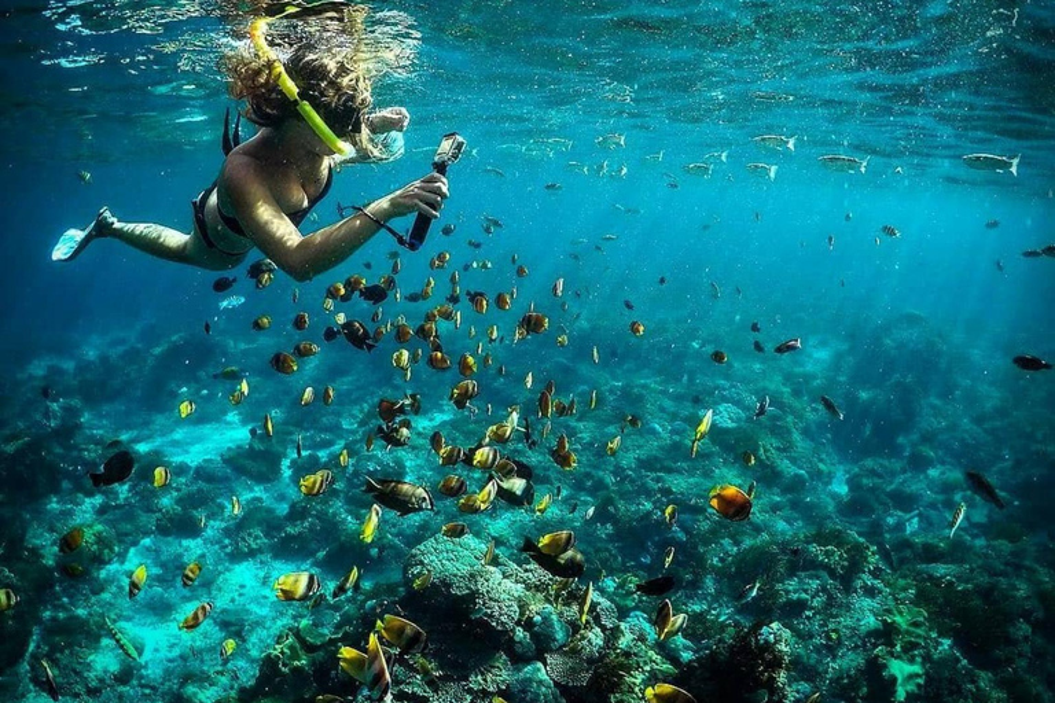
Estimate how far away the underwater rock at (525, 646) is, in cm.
602.3
